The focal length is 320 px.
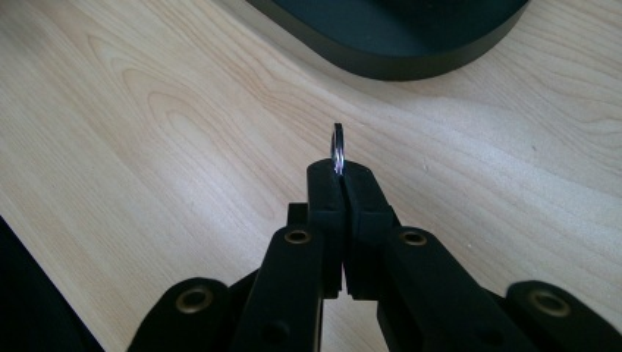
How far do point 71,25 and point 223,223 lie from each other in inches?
7.87

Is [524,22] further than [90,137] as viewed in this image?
No

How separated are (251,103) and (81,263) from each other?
155 mm

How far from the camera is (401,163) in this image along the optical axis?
0.181m

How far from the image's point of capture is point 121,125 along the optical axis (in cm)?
22.0

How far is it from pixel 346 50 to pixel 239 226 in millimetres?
118

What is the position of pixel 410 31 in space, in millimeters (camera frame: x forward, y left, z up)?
(189, -59, 86)

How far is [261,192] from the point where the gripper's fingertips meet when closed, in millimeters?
90

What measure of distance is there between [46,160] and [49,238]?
0.056 m

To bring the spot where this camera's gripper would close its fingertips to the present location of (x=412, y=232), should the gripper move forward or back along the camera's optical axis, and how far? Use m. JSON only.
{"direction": "back", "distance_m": 0.037}

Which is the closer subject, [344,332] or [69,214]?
[344,332]

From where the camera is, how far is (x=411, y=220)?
0.175 meters

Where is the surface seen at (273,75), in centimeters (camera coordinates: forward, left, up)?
(20.4, 2.4, 6.4)

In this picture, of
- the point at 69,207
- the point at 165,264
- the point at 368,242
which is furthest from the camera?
the point at 69,207

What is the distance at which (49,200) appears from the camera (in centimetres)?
22.3

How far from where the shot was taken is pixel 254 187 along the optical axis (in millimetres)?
195

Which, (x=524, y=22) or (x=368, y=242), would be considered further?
(x=524, y=22)

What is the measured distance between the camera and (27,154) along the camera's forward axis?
23.3cm

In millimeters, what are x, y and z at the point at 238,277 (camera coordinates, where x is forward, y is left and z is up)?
(189, 43, -61)

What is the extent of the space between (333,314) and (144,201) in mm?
139

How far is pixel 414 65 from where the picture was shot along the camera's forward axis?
16.6 centimetres

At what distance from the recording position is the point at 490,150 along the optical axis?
173mm

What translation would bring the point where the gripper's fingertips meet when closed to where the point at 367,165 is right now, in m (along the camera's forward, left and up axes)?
(0.072, -0.024, 0.013)

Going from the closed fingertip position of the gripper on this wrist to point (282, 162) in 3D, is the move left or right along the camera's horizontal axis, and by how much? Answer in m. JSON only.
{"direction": "left", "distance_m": 0.026}

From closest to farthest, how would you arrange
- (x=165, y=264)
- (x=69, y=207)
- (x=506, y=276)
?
(x=506, y=276) → (x=165, y=264) → (x=69, y=207)

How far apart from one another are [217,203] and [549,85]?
0.658 ft

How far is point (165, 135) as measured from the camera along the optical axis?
0.212 metres
